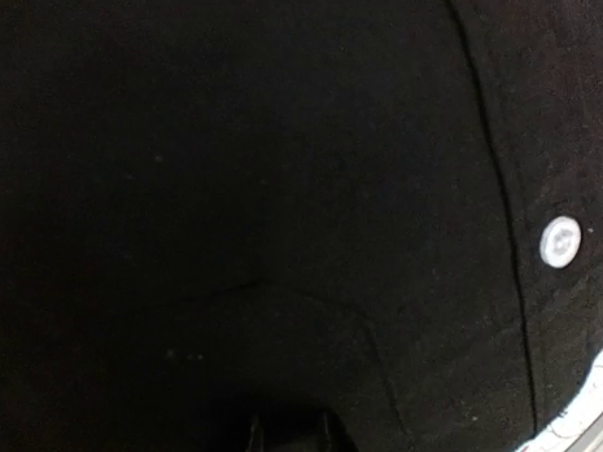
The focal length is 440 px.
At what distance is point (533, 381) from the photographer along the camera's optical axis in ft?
0.44

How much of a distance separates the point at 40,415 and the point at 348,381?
7.2 cm

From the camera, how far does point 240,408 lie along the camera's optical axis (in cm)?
9.5

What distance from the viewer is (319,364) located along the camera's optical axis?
3.94 inches

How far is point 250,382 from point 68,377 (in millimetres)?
39

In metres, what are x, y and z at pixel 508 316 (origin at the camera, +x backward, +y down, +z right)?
(-0.123, 0.028, 0.063)

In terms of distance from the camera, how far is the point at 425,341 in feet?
0.37

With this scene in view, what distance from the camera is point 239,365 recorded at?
0.301 feet

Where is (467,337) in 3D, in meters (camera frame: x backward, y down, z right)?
(-0.118, 0.032, 0.048)

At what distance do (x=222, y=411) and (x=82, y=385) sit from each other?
32mm

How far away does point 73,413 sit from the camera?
79mm

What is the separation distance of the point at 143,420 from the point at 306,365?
0.04 meters

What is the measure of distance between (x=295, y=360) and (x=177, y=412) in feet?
0.10

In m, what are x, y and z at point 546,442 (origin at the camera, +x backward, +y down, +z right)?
(-0.185, 0.112, 0.125)

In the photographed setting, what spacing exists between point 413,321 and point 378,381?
0.02 metres

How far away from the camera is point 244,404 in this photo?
95 millimetres

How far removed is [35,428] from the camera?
0.250 feet

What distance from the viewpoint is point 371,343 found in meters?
0.10
